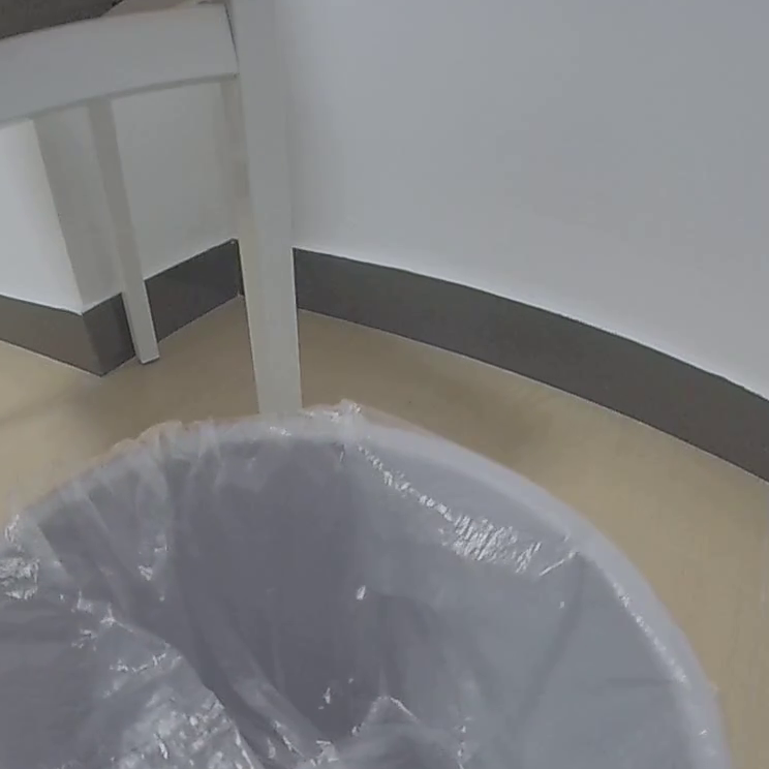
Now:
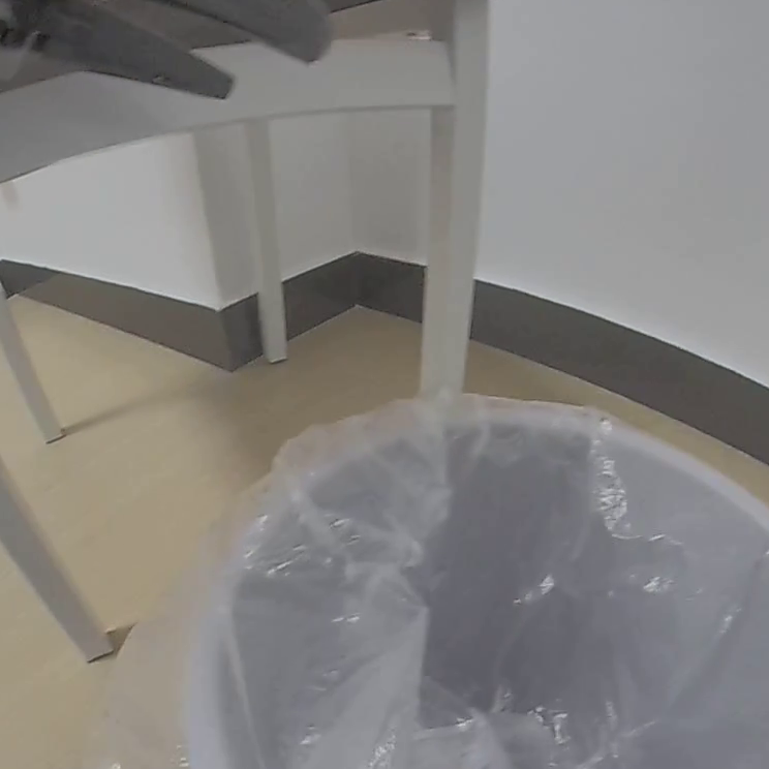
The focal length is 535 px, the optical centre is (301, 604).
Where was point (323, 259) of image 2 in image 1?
[193, 250]
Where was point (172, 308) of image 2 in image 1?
[38, 314]
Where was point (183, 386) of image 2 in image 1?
[56, 394]
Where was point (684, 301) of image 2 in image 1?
[570, 268]
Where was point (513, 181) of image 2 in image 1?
[383, 153]
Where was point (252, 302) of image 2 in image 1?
[117, 302]
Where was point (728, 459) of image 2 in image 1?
[626, 432]
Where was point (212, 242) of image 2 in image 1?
[67, 242]
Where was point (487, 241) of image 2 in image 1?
[355, 218]
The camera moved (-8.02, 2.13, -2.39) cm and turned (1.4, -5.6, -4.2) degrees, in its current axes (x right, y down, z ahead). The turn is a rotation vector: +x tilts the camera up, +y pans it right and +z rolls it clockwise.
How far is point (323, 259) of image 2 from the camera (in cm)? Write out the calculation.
Same point in image 1: (193, 250)
Lens distortion: too large to triangulate
Estimated depth ≈ 72.6 cm
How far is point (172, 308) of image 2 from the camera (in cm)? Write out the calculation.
Same point in image 1: (38, 314)
Lens distortion: too large to triangulate
Estimated depth ≈ 71.1 cm
